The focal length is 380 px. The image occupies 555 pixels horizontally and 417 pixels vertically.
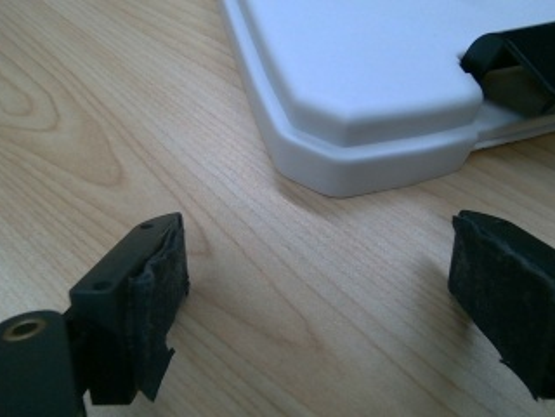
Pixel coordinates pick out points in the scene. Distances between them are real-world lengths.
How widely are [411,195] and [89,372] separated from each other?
9.8 cm

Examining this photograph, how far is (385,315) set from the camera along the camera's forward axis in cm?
10.0

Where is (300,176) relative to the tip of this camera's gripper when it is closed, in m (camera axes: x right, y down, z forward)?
(-0.004, -0.016, 0.005)

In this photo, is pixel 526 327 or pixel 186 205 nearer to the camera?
pixel 526 327

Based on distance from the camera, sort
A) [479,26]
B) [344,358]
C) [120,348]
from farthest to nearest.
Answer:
[479,26], [344,358], [120,348]

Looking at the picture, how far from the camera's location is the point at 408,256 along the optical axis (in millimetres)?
109

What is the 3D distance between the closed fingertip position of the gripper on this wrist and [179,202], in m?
0.04

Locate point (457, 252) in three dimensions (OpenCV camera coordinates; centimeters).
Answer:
(4.2, 1.0, 8.6)

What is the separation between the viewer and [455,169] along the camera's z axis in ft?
0.39

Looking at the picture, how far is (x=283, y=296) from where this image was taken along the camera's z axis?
0.340ft

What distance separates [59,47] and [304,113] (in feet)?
0.39

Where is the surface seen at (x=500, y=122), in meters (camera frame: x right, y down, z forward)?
(0.067, -0.026, 0.110)

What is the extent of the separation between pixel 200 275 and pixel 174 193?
0.03 meters

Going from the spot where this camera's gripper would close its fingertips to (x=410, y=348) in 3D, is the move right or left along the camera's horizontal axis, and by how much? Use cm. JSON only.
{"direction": "right", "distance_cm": 2.2}

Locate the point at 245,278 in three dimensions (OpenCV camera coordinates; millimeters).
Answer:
(-9, 20, 106)

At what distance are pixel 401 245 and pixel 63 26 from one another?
16.6cm

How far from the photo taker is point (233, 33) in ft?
0.47

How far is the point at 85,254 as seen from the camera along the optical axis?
111mm

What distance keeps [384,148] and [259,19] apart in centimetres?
5.9

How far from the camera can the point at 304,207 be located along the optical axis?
0.386 ft

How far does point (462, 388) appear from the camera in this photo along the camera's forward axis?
0.300 feet

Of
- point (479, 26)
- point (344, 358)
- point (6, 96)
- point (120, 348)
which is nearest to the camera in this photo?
point (120, 348)

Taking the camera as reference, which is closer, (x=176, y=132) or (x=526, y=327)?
(x=526, y=327)

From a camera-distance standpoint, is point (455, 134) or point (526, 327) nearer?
point (526, 327)

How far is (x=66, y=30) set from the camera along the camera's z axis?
0.16 meters

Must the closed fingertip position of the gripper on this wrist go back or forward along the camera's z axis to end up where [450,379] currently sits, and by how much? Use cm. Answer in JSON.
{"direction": "back", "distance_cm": 2.0}
